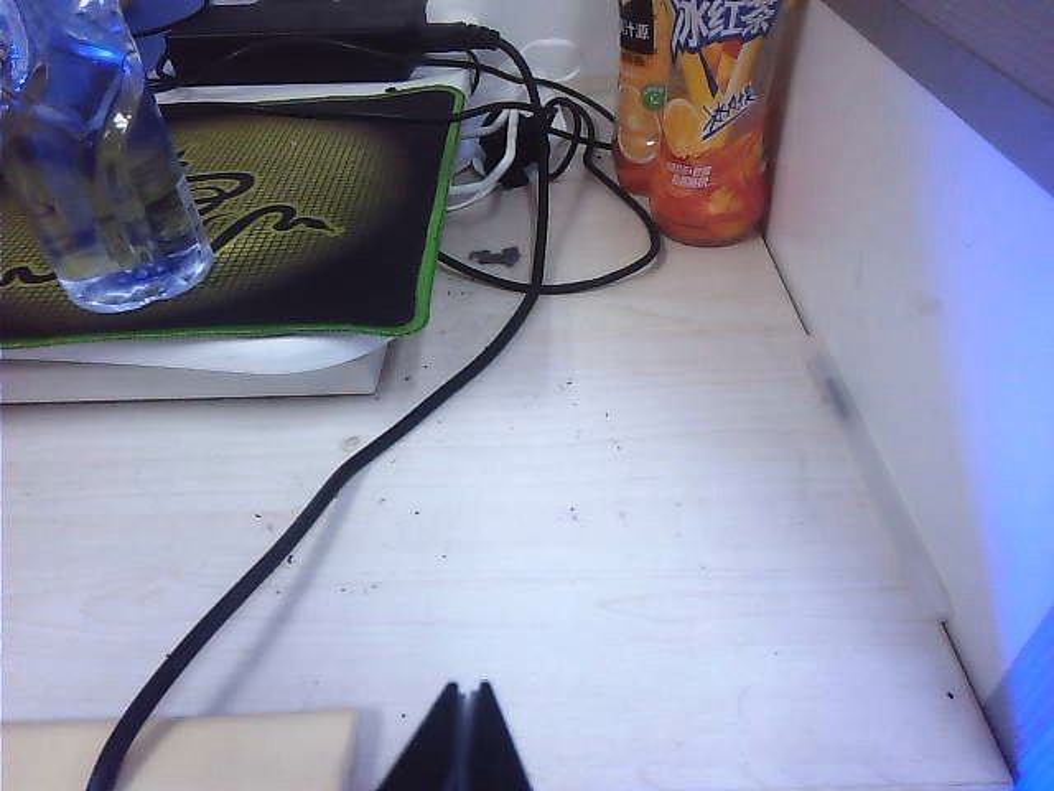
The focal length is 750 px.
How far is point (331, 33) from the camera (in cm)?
48.9
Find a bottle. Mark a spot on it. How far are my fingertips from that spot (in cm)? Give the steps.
Where the fingertips would meet: pixel (466, 684), depth ≈ 9.6 cm
Bottle: pixel (708, 196), depth ≈ 41.6 cm
Ahead = object depth − fingertip depth = 41.6 − 9.6 = 32.0 cm
Right of the fingertips ≈ 10.5 cm
Down from the fingertips ≈ -14.6 cm
Straight-line distance = √(ahead² + right² + down²) = √(32.0² + 10.5² + (-14.6)²) = 36.7 cm
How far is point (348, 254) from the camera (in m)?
0.314
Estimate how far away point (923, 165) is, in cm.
25.9
